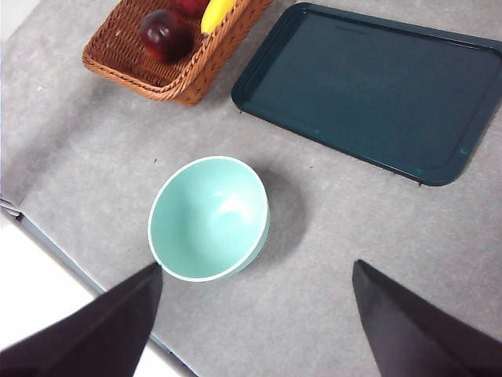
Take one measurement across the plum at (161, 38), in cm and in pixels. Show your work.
True size ≈ 6.1 cm
Edges: (146, 49), (185, 23)
Apparent size = √((185 − 146)² + (49 − 23)²) = 47 px
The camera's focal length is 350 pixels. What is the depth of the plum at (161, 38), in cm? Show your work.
Distance from the camera = focal length × true size / apparent size = 350 × 6.1 / 47 = 45.4 cm
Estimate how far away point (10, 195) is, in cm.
50.3
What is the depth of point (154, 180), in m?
0.428
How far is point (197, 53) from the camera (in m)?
0.394
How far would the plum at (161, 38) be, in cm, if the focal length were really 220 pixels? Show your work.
Distance from the camera = focal length × true size / apparent size = 220 × 6.1 / 47 = 28.6 cm
